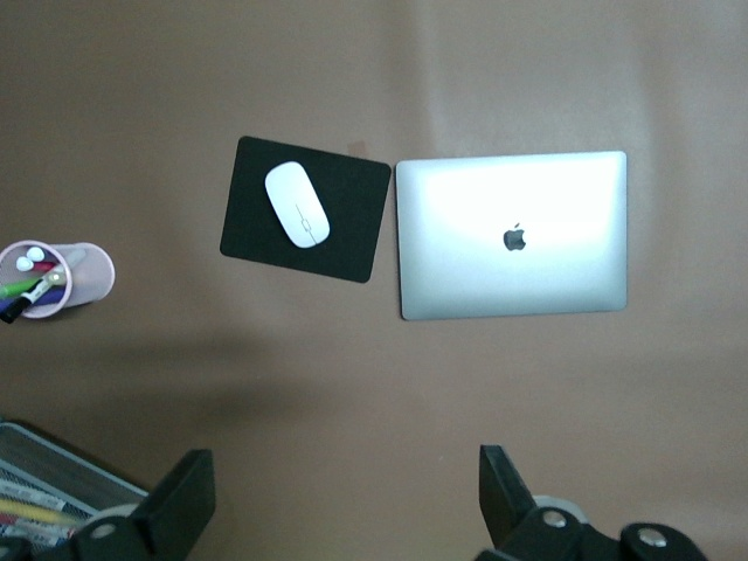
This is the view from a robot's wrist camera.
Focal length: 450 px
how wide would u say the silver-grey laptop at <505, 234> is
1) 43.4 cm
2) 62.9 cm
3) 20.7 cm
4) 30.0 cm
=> 3
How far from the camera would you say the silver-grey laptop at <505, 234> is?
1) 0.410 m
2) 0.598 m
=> 2
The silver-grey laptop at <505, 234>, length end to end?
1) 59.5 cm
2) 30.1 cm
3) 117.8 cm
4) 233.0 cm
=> 2
